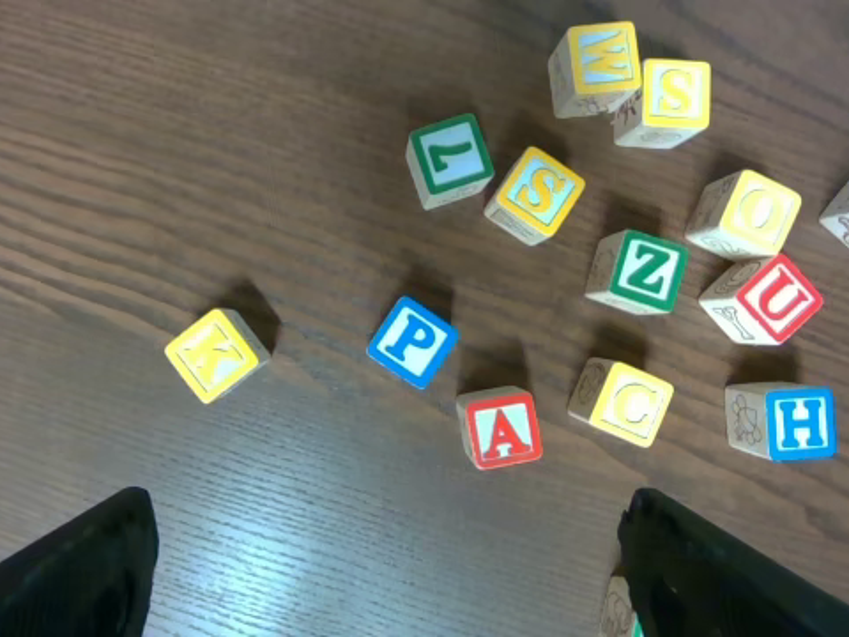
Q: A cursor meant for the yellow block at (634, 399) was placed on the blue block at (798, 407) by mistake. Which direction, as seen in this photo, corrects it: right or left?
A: Left
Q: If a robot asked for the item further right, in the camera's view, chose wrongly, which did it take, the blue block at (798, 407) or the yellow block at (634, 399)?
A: The yellow block
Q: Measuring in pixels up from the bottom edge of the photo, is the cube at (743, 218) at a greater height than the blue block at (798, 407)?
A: Yes
